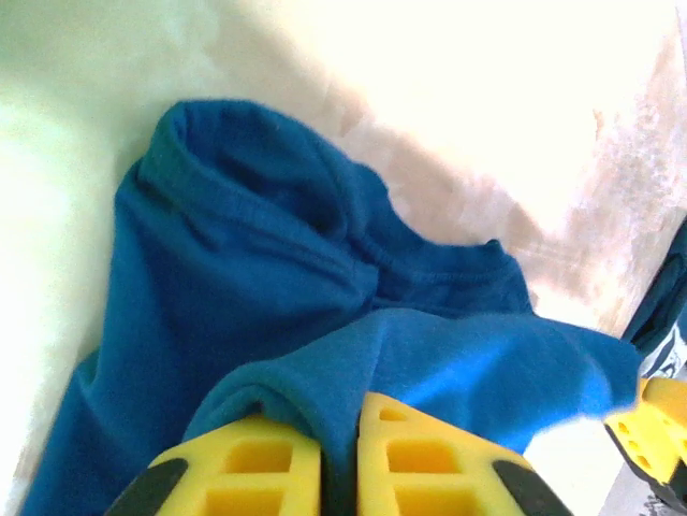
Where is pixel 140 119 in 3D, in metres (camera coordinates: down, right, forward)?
(-0.042, -0.059, 0.125)

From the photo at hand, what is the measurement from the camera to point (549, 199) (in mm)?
281

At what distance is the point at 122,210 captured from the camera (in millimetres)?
127

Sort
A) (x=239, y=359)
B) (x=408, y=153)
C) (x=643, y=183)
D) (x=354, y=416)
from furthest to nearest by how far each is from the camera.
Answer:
(x=643, y=183), (x=408, y=153), (x=239, y=359), (x=354, y=416)

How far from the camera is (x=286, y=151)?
14.2cm

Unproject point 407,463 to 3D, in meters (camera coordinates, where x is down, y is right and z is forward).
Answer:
(0.034, 0.012, 0.071)

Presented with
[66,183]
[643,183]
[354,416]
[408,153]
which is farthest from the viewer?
[643,183]

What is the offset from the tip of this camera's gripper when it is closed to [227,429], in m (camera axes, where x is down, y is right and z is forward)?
(-0.005, -0.020, -0.020)

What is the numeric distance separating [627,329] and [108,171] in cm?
53.0

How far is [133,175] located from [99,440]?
8.7cm

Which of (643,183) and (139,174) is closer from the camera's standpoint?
(139,174)

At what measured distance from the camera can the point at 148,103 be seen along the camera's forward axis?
0.125 meters

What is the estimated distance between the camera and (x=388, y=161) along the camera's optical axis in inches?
7.38

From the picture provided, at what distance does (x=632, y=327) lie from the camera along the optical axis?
0.465m

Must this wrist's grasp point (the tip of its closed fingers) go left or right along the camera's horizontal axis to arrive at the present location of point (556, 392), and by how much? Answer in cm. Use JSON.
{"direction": "right", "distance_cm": 8.7}

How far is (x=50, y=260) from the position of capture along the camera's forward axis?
0.122 m

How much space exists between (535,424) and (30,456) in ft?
0.589

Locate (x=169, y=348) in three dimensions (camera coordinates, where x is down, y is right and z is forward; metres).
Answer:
(0.029, -0.057, 0.142)

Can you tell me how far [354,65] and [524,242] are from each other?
0.176 m

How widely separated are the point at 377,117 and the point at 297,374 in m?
0.132

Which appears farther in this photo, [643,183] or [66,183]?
[643,183]

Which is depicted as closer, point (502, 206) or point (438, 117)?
point (438, 117)

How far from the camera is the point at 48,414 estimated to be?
5.27 inches

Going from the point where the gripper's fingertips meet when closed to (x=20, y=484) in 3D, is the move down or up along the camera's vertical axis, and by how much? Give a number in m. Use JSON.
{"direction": "down", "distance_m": 0.038}

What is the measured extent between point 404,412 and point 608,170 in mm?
326

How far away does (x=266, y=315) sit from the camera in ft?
0.496

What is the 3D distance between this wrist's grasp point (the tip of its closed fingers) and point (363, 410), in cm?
1.4
